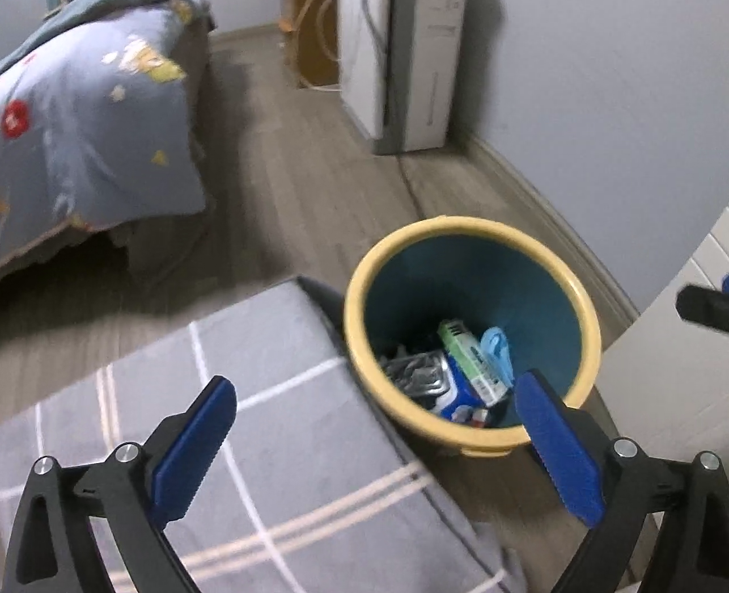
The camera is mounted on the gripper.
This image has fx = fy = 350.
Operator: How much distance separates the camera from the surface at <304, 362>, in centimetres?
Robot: It's about 31.9 cm away.
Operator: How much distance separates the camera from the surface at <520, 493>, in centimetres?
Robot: It's about 43.5 cm away.
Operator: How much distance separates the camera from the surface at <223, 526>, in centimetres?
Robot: It's about 23.0 cm away.
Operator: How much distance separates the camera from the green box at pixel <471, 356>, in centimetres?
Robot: It's about 44.6 cm away.
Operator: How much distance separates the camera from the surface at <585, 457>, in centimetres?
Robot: It's about 6.3 cm away.
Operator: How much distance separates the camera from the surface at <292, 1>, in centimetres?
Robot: It's about 98.6 cm away.
